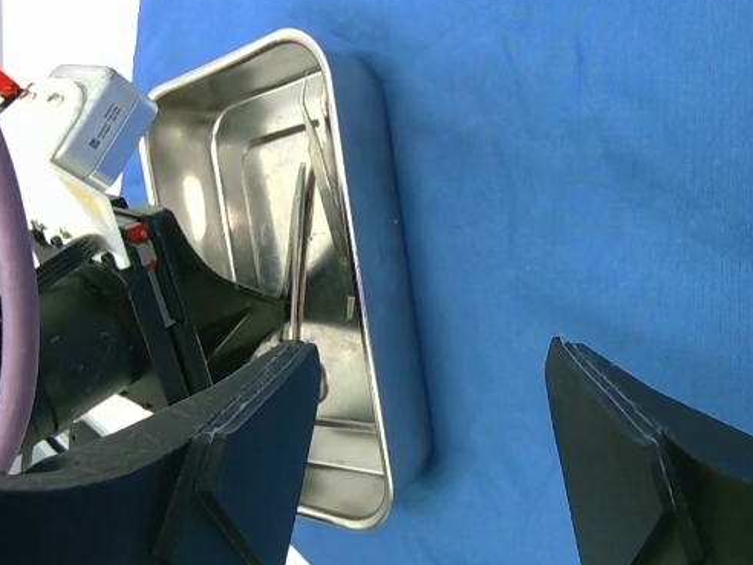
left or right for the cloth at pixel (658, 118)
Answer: right
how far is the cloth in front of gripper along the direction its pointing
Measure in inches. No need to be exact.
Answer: 4
